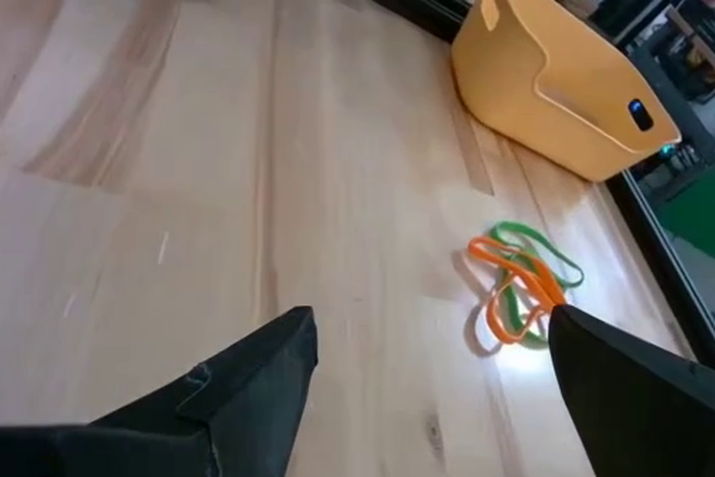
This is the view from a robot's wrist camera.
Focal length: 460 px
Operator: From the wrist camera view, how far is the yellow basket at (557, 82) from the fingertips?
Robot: about 448 mm
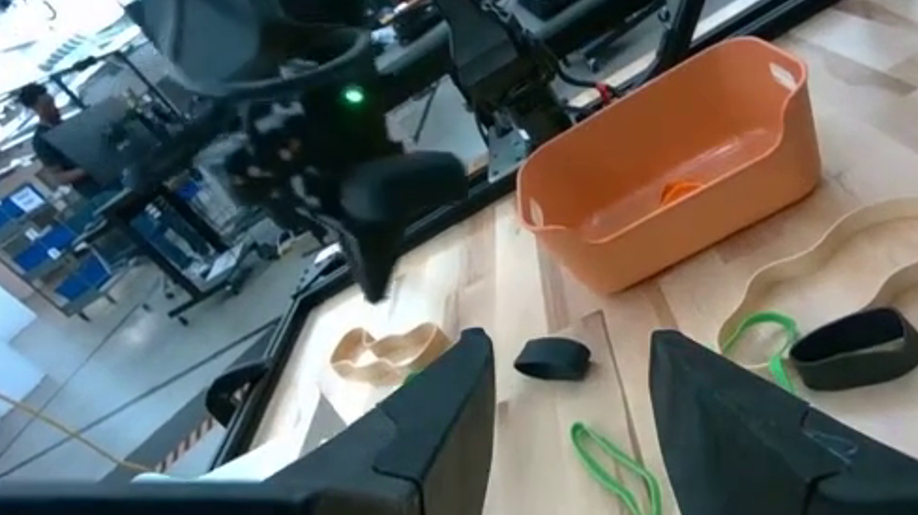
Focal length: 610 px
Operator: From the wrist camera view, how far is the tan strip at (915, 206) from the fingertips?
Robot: about 309 mm
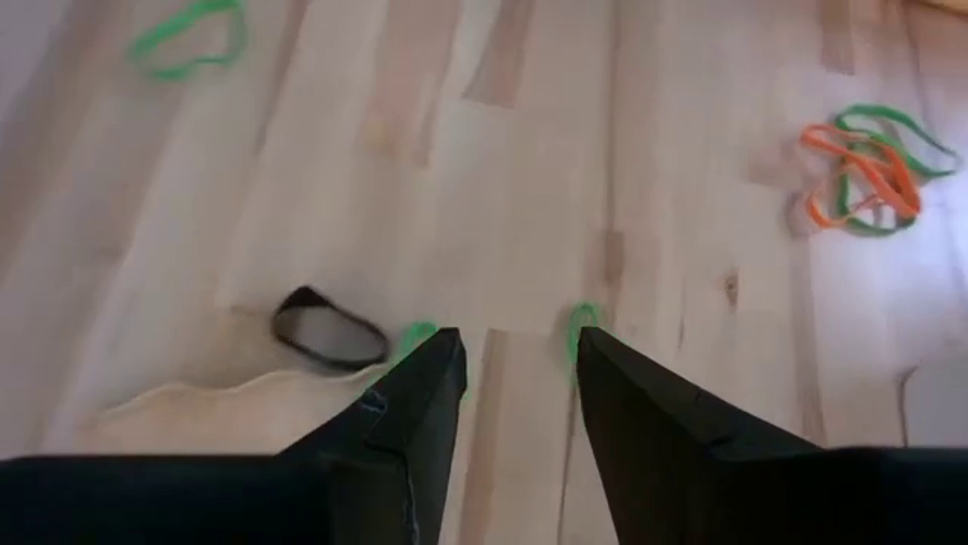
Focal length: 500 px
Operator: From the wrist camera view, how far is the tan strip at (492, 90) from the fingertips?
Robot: about 215 mm
